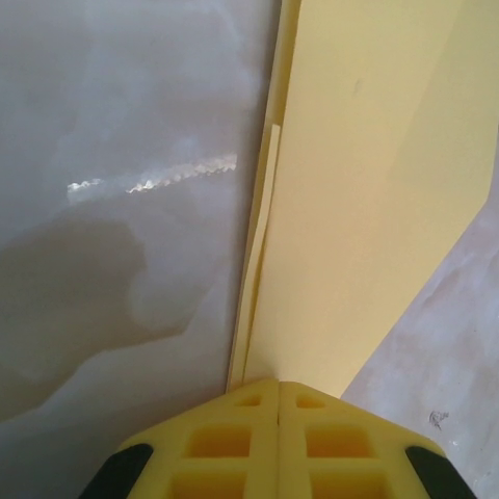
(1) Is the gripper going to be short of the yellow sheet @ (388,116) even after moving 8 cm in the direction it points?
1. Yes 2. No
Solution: 2
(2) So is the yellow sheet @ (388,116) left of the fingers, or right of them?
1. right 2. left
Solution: 1
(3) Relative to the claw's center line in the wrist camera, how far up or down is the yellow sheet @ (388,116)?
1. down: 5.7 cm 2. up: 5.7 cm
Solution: 2
